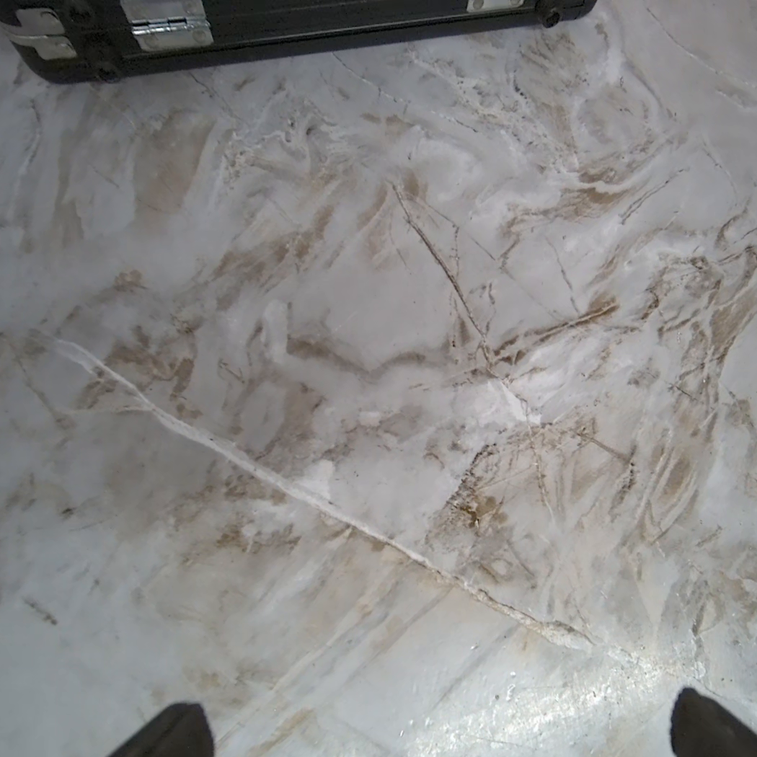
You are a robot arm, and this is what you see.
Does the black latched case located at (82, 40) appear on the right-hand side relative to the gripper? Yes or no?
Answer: no
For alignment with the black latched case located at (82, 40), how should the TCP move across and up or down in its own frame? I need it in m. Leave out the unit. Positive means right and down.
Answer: (-0.157, -0.140)
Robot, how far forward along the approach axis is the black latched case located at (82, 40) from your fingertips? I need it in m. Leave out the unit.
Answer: 0.201
